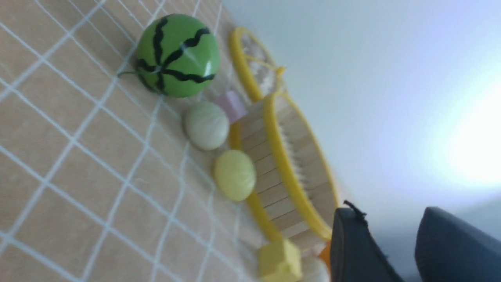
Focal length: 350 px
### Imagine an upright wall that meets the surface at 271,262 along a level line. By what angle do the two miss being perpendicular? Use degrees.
87 degrees

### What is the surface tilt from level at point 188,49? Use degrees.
51 degrees

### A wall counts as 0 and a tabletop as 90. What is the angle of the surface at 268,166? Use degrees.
1 degree

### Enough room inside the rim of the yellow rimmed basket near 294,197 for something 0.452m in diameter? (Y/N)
N

